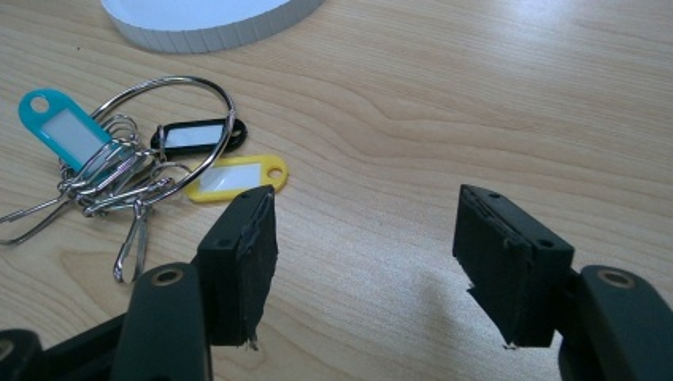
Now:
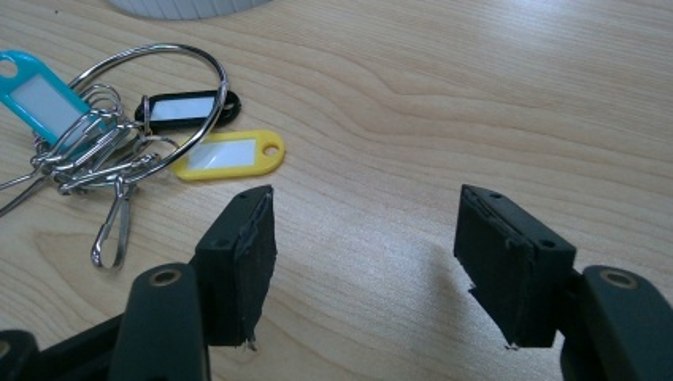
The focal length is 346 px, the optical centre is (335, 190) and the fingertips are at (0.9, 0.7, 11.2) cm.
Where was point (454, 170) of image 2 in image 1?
[443, 189]
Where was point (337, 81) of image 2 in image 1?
[335, 108]
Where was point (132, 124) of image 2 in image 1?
[149, 151]
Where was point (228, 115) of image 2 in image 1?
[236, 141]
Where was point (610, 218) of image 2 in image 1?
[586, 230]
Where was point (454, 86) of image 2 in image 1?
[443, 111]
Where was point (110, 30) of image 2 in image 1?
[127, 65]
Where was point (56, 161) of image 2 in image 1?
[80, 186]
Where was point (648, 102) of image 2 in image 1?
[621, 123]
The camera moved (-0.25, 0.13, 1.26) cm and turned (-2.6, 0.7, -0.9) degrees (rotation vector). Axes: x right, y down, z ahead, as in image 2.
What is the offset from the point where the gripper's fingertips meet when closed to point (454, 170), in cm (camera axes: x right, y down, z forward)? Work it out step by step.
In image 1: (443, 189)
Lens distortion: small
Corrected for the turn = (443, 189) rotated by (2.6, -0.7, 0.9) degrees = (439, 175)
Disparity in x = 439 - 454 = -15 px
Pixels from centre = 439 - 335 = 104 px
Depth = (focal length * move right - pixels from centre * move ahead) / disparity = (346 * (-0.25) - 104 * 1.26) / (-15) = (-86.5 - 131.04) / (-15) = -217.54 / (-15) = 14.5 cm
Right of the camera = (x - centre x) * depth / focal length = (454 - 335) * 14.5 / 346 = 5.0 cm
Down from the camera = (y - centre y) * depth / focal length = (170 - 190) * 14.5 / 346 = -0.8 cm
From the fingertips = (right, down, depth) - fingertips = (5.0, -0.8, 14.5) - (0.9, 0.7, 11.2) = (4.1, -1.5, 3.3) cm
Between the fingers? no
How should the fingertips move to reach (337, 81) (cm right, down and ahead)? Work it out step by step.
In image 1: (335, 108)
Lens distortion: small
Corrected for the turn = (335, 108) rotated by (2.6, -0.7, 0.9) degrees = (332, 91)
Disparity in y = 91 - 81 = 10 px
Pixels from centre = 91 - 190 = -99 px
Depth = (focal length * move down - pixels from centre * move ahead) / disparity = (346 * 0.13 - (-99) * 1.26) / 10 = (44.98 - (-124.74)) / 10 = 169.72 / 10 = 17.0 cm
Right of the camera = (x - centre x) * depth / focal length = (337 - 335) * 17.0 / 346 = 0.1 cm
Down from the camera = (y - centre y) * depth / focal length = (81 - 190) * 17.0 / 346 = -5.4 cm
From the fingertips = (right, down, depth) - fingertips = (0.1, -5.4, 17.0) - (0.9, 0.7, 11.2) = (-0.8, -6.1, 5.8) cm
Between the fingers? no
